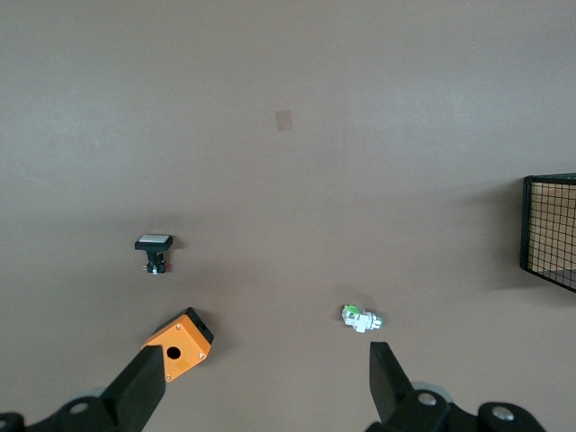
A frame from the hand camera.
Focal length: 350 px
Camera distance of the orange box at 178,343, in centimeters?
53 cm.
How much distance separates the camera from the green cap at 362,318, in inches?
22 in.
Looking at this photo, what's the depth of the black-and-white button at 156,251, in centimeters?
54 cm.
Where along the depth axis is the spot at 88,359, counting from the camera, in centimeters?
60 cm.
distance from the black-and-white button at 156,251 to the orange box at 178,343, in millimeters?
144 mm.
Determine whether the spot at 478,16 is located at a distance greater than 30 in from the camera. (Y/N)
N.
